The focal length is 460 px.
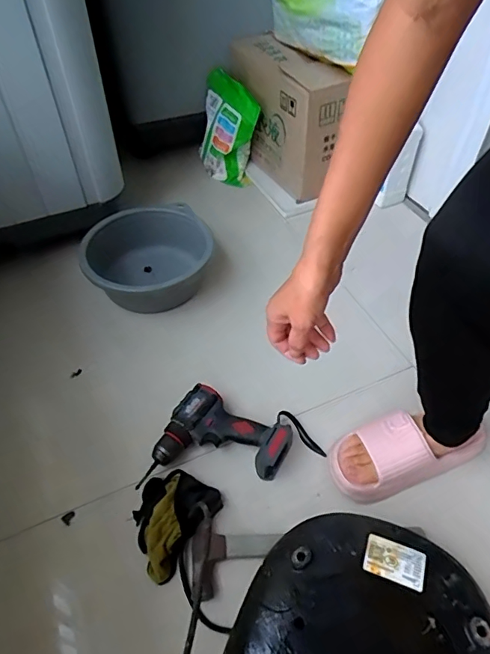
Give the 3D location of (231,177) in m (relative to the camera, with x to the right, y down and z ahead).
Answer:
(-0.039, -0.427, 1.311)

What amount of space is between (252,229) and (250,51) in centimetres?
44.3

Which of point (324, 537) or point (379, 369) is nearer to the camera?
point (324, 537)

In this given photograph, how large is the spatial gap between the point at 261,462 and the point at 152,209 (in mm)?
664

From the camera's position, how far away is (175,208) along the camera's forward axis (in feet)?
3.643

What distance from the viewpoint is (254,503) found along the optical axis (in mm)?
720

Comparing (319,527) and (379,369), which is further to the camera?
(379,369)

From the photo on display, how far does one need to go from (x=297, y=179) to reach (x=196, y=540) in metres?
0.856

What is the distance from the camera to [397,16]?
1.154ft

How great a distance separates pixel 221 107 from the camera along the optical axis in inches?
47.62

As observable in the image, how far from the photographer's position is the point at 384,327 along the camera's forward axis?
3.984 ft

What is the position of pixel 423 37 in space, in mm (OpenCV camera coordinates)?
(138, -225, 355)

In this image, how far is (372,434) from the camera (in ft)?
2.382

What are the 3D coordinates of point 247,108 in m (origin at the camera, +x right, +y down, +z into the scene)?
(0.007, -0.556, 1.163)

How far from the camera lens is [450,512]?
74.9 cm

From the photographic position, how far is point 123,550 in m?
0.672

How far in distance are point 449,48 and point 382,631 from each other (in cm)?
56.1

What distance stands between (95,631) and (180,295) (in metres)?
0.610

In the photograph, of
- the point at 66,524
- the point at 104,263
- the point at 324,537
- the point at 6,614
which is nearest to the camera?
the point at 324,537

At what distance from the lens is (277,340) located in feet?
1.701

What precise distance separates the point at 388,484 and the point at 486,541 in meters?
0.183

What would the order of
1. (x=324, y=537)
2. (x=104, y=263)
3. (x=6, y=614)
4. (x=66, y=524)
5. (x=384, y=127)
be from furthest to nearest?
(x=104, y=263) > (x=66, y=524) > (x=6, y=614) > (x=324, y=537) > (x=384, y=127)

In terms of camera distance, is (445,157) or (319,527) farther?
(445,157)
